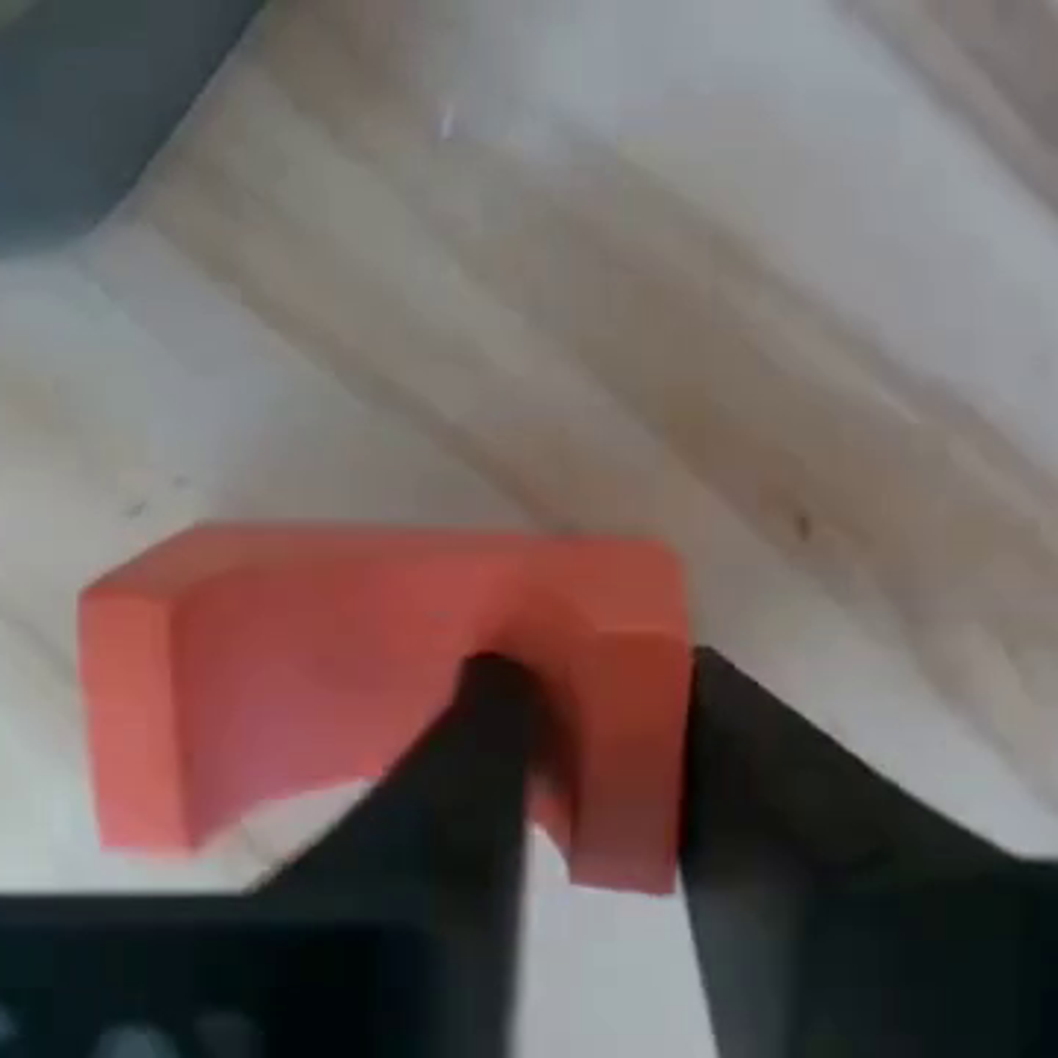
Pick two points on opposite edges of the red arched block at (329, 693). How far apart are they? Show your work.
Real size: about 5.8 cm
Edge pixels: (84, 675), (682, 719)
Size in pixels = sqrt((682 - 84)^2 + (719 - 675)^2) = 600 px
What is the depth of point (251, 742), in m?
0.104
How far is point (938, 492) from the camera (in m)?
0.107
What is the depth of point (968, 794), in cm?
11.5
